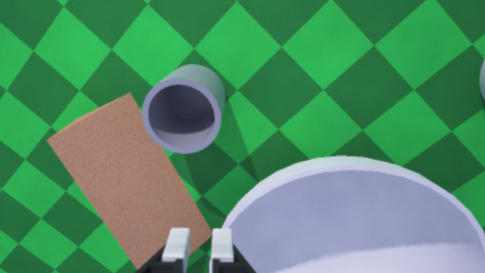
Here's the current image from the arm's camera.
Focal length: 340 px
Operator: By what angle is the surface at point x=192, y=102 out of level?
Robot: 0 deg.
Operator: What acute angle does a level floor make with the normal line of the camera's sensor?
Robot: 66 deg.
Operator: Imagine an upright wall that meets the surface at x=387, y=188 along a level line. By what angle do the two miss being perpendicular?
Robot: 40 deg.
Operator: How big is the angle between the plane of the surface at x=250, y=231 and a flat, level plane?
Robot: 44 deg.
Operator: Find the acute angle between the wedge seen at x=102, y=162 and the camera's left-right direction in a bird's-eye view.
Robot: 65 deg.
